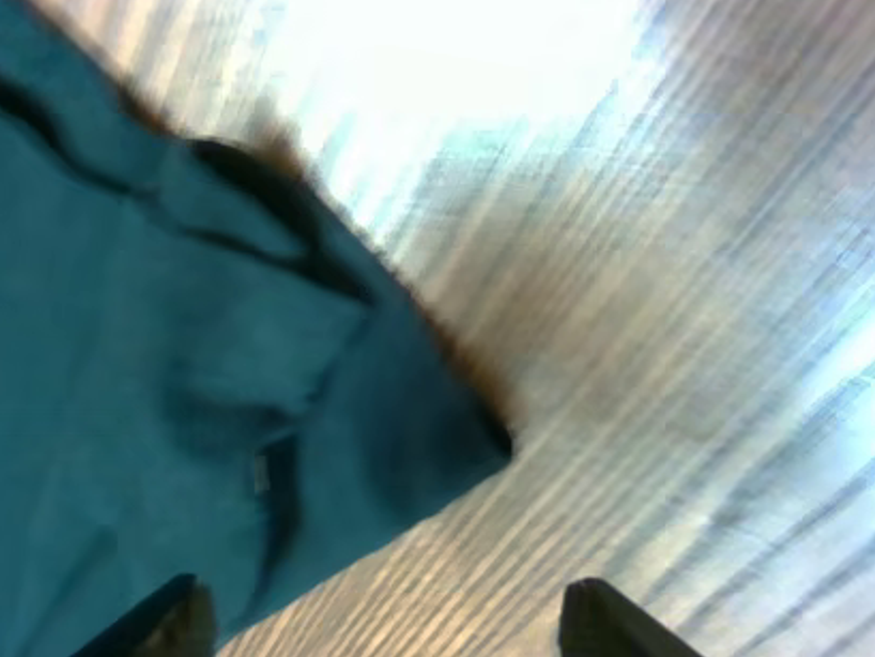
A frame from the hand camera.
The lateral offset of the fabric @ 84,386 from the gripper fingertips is 7.1 centimetres left.
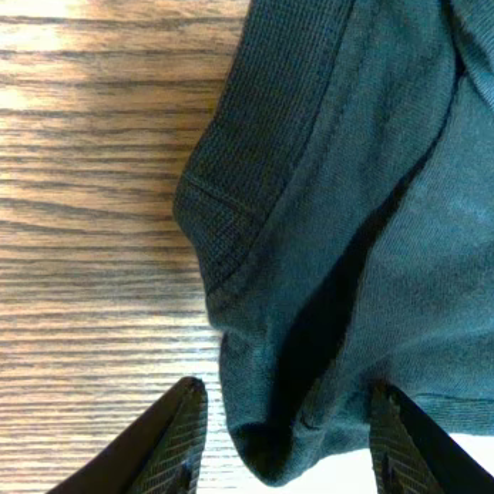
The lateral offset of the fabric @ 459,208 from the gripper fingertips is 3.7 centimetres right.
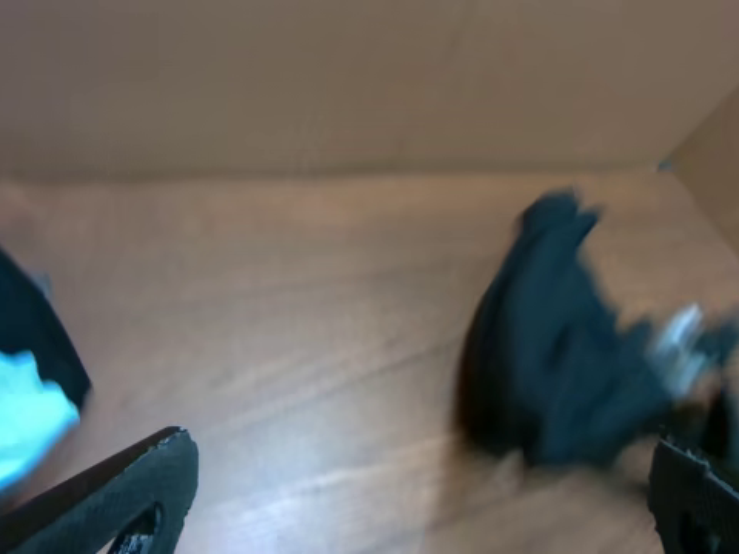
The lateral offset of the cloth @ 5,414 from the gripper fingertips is 24.7 centimetres left.
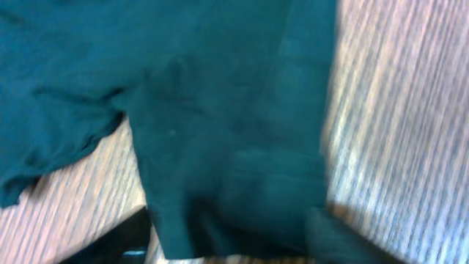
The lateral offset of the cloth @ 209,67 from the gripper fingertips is 1.3 centimetres left.
